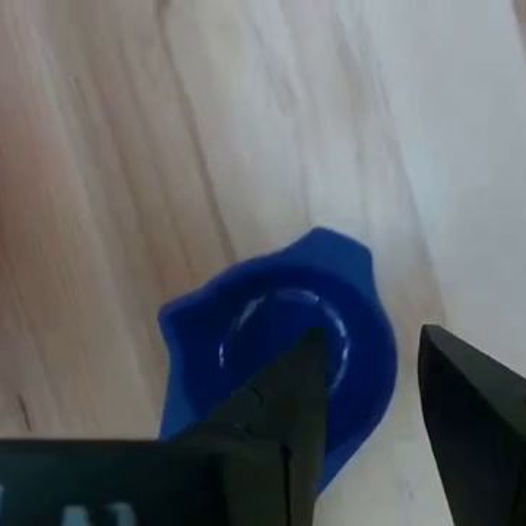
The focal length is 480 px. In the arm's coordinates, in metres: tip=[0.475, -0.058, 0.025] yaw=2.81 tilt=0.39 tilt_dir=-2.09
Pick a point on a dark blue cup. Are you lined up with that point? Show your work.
Dark blue cup: at (300, 290)
Spot straight below the gripper: (369, 341)
Gap right in the picture ≈ -0.018 m
Gap up in the picture ≈ 0.013 m
Picture right, in the arm's axes = (cos(yaw), sin(yaw)) = (cos(2.81), sin(2.81)) = (-0.946, 0.326)
Picture up, in the arm's axes = (-sin(yaw), cos(yaw)) = (-0.326, -0.946)
Move = gap right × picture right + gap up × picture up = -0.018 × (-0.946, 0.326) + 0.013 × (-0.326, -0.946) = (0.013, -0.018) m
Target = tip + move = (0.475, -0.058) + (0.013, -0.018) = (0.488, -0.076) m
Length of the move = √(0.013² + (-0.018)²) = 0.022 m
Lined up (within 0.02 m)? 0.022 ≥ 0.02, so no
